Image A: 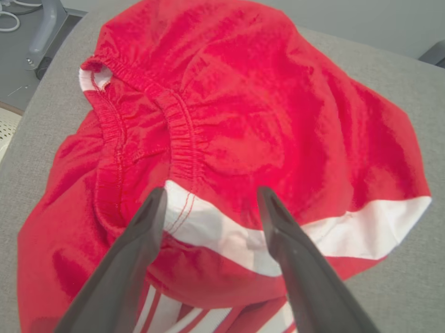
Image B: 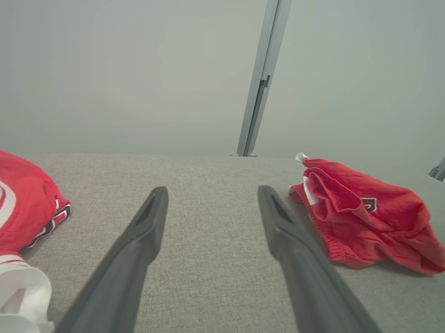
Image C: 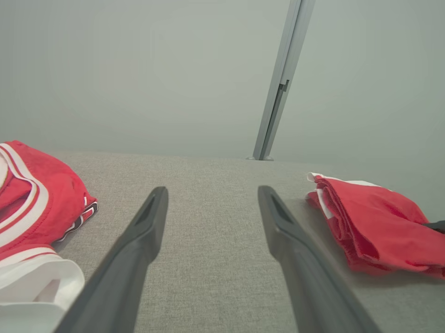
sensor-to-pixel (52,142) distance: 65.4 cm
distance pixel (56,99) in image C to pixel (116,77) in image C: 17.4 cm
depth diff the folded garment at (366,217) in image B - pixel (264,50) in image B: -42.3 cm
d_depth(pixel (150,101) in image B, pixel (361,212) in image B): 41.0 cm
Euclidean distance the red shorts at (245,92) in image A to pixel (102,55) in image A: 11.6 cm
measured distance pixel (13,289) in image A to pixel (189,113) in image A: 18.4 cm
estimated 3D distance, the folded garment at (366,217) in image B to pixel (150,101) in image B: 59.0 cm
